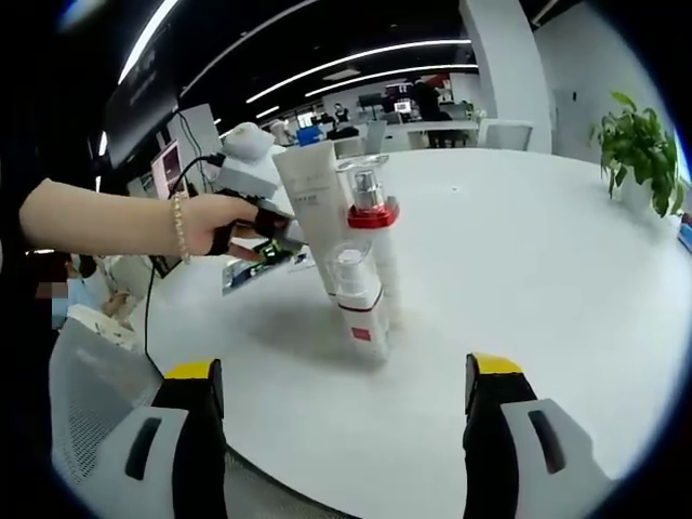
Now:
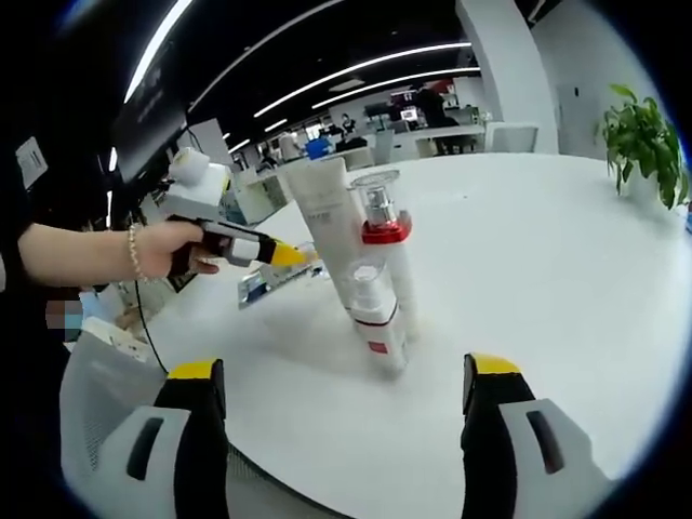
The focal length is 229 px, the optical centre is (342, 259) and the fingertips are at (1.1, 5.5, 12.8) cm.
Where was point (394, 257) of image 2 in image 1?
[380, 242]
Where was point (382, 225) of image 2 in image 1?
[369, 209]
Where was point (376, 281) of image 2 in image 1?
[361, 265]
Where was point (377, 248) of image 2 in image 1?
[363, 232]
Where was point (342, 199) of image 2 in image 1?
[329, 182]
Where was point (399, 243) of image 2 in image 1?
[386, 228]
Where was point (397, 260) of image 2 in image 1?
[383, 245]
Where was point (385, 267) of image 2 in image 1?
[370, 251]
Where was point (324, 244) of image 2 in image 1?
[310, 227]
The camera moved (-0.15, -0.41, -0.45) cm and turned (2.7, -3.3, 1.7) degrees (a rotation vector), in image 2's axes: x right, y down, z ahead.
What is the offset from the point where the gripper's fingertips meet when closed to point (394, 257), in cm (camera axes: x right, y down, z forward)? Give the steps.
In image 1: (380, 242)
Lens distortion: small
Corrected for the turn = (380, 242) rotated by (-2.7, 3.3, -1.7) degrees = (393, 251)
Shift in y = 251 - 257 = -6 px, too small to triangulate
Depth: about 17.6 cm
Right of the camera = (x - centre x) * depth / focal length = (394 - 342) * 17.6 / 229 = 4.0 cm
Down from the camera = (y - centre y) * depth / focal length = (257 - 259) * 17.6 / 229 = -0.2 cm
Offset = (right, down, depth) - fingertips = (4.0, -0.2, 17.6) - (1.1, 5.5, 12.8) = (2.9, -5.7, 4.8) cm
Would closing now pinch that exact spot? no
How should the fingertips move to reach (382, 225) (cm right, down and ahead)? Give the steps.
In image 1: (369, 209)
Lens distortion: small
Corrected for the turn = (369, 209) rotated by (-2.7, 3.3, -1.7) degrees = (381, 219)
Shift in y = 219 - 225 = -6 px, too small to triangulate
Depth: about 17.3 cm
Right of the camera = (x - centre x) * depth / focal length = (382 - 342) * 17.3 / 229 = 3.0 cm
Down from the camera = (y - centre y) * depth / focal length = (225 - 259) * 17.3 / 229 = -2.6 cm
Offset = (right, down, depth) - fingertips = (3.0, -2.6, 17.3) - (1.1, 5.5, 12.8) = (1.9, -8.1, 4.5) cm
Would closing now pinch that exact spot? no
